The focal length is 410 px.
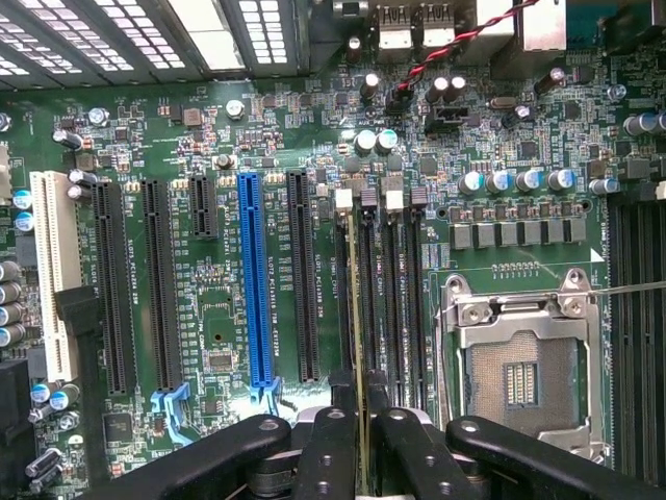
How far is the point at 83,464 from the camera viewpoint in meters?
0.184

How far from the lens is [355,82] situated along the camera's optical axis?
7.15 inches

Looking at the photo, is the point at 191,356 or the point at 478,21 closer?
the point at 478,21

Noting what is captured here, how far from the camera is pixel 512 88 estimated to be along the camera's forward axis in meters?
0.184

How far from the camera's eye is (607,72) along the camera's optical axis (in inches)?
7.32

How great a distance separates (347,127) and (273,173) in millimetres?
39

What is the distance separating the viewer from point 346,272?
18.3 cm

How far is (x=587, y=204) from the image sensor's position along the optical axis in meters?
0.187

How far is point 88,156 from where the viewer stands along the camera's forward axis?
0.579 ft

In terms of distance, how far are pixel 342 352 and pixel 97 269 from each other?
4.56 inches

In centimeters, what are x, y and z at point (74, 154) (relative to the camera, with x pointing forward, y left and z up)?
(17.8, 11.3, 4.4)

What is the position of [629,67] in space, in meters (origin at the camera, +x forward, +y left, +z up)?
(0.186, -0.137, 0.086)

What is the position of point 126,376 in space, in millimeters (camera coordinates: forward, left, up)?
(177, 90, -53)

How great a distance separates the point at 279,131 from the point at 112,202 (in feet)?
0.255

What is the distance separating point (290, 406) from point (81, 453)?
98mm

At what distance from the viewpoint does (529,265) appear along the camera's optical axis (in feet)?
0.614

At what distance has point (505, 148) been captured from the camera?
0.185 meters

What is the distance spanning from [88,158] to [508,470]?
191 mm

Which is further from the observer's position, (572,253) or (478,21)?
(572,253)

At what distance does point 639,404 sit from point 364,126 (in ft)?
0.597
